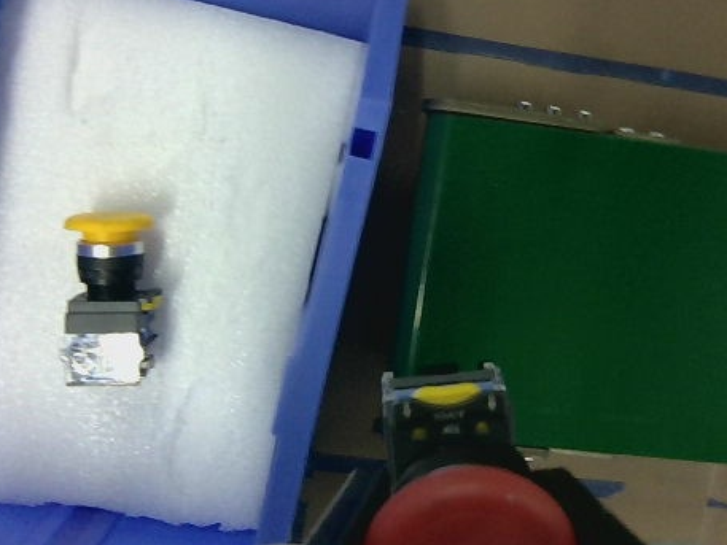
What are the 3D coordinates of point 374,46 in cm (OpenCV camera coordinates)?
(0.4, -8.6, 27.8)

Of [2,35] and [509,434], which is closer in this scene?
[509,434]

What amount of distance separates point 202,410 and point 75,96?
0.165 metres

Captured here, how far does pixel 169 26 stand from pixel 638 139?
0.228 metres

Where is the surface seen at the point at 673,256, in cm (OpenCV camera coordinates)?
(14.5, -0.7, 33.8)

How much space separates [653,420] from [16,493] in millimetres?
311

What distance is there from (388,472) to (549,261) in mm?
203

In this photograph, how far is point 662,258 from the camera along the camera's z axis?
338mm

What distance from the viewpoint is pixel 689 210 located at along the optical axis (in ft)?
1.103

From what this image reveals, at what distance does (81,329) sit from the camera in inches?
13.29

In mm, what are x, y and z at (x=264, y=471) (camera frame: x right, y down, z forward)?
(-49, 100, 379)

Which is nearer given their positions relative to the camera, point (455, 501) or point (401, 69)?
point (455, 501)

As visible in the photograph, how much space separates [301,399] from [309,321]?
28mm

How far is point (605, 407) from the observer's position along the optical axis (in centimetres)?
34.3

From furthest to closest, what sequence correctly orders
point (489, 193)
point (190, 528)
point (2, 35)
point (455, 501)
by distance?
1. point (190, 528)
2. point (2, 35)
3. point (489, 193)
4. point (455, 501)

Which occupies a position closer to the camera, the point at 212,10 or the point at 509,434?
the point at 509,434

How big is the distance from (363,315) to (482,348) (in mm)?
90

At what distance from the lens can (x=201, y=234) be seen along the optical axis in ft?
1.200

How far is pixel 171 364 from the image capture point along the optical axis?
372mm

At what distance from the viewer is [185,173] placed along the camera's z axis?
363 mm

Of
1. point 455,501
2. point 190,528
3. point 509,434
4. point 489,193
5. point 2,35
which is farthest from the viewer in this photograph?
point 190,528

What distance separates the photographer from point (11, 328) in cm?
36.6

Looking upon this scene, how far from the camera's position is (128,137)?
36.0 cm
